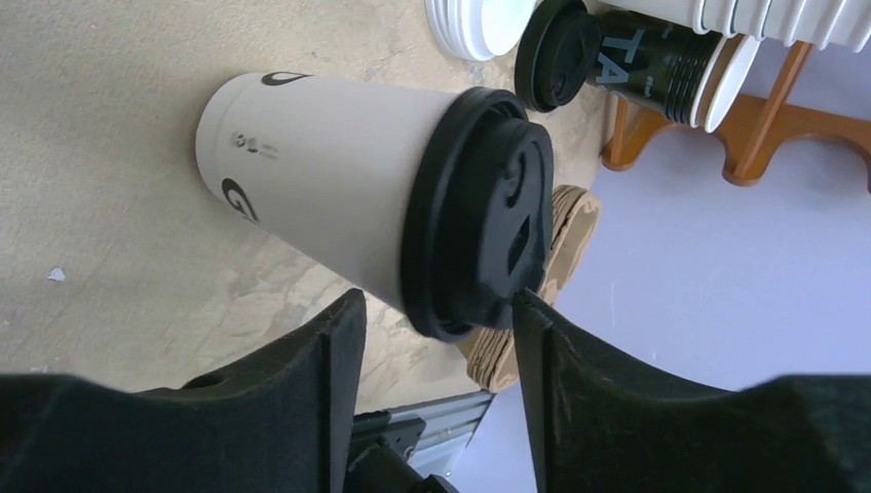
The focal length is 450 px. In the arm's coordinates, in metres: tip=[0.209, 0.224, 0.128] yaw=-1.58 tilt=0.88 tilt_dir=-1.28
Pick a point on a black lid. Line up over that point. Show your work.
Black lid: at (479, 216)
Where the gripper would land: (439, 299)
Offset right in the picture ≈ -0.002 m
Offset up in the picture ≈ 0.041 m
Picture right, in the arm's axes = (cos(yaw), sin(yaw)) = (cos(-1.58), sin(-1.58)) = (-0.009, -1.000)
Picture up, in the arm's axes = (-sin(yaw), cos(yaw)) = (1.000, -0.009)
Move = offset right × picture right + offset up × picture up = -0.002 × (-0.009, -1.000) + 0.041 × (1.000, -0.009) = (0.041, 0.002) m
New position = tip + move = (0.209, 0.224) + (0.041, 0.002) = (0.250, 0.226) m
Distance to move = √(0.041² + 0.002²) = 0.041 m
Lined up already (within 0.02 m)? 0.041 ≥ 0.02, so no
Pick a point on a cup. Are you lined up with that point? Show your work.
Cup: at (394, 177)
Where the gripper would land: (439, 299)
Offset right in the picture ≈ -0.008 m
Offset up in the picture ≈ 0.047 m
Picture right, in the arm's axes = (cos(yaw), sin(yaw)) = (cos(-1.58), sin(-1.58)) = (-0.009, -1.000)
Picture up, in the arm's axes = (-sin(yaw), cos(yaw)) = (1.000, -0.009)
Move = offset right × picture right + offset up × picture up = -0.008 × (-0.009, -1.000) + 0.047 × (1.000, -0.009) = (0.047, 0.008) m
New position = tip + move = (0.209, 0.224) + (0.047, 0.008) = (0.256, 0.232) m
Distance to move = √(0.047² + 0.008²) = 0.048 m
Lined up (within 0.02 m)? 0.048 ≥ 0.02, so no
